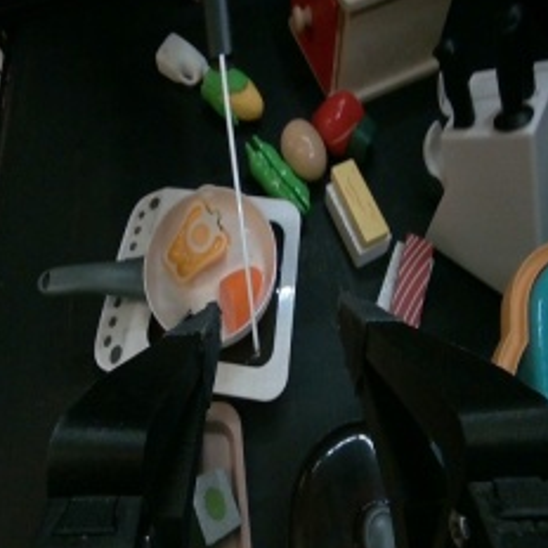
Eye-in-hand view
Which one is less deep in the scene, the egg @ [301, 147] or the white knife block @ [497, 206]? The white knife block
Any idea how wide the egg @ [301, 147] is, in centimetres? 4.8cm
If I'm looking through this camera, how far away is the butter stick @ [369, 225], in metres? 0.367m
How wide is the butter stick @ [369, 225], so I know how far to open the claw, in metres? 0.032m
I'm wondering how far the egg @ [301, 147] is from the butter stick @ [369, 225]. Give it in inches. 4.2in
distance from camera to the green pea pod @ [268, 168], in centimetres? 42.3cm
